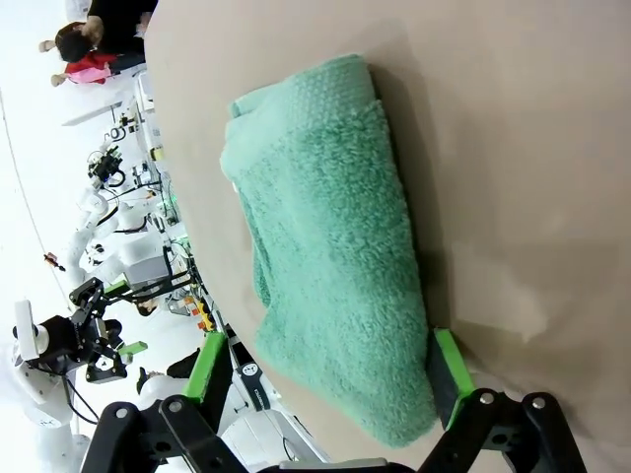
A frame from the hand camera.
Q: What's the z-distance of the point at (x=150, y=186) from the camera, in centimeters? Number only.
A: 315.4
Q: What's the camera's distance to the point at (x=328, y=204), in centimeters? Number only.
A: 12.4
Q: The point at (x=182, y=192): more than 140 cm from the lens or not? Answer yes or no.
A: no
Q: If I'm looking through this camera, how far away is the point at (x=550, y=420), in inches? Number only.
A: 3.0
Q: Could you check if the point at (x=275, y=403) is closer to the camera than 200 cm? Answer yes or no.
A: yes
